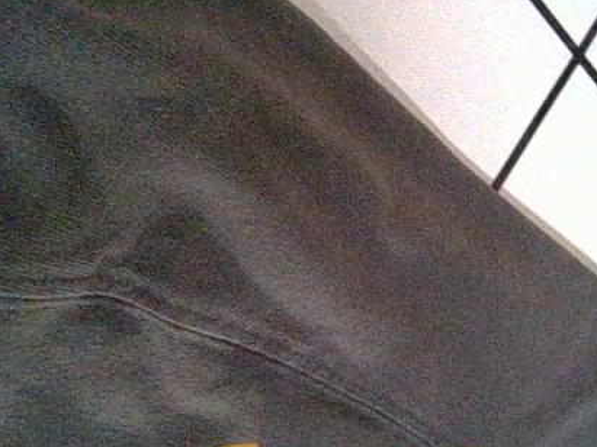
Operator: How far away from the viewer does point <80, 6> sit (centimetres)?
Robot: Somewhere near 14.3 centimetres.
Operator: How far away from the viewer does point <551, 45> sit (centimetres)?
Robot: Somewhere near 20.1 centimetres.
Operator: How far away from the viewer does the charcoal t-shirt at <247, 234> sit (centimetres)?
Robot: Somewhere near 15.6 centimetres.
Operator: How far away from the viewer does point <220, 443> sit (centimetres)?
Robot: Somewhere near 16.0 centimetres.
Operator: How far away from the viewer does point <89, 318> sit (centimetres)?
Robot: Somewhere near 14.8 centimetres.
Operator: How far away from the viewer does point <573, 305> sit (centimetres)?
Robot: Somewhere near 20.8 centimetres.
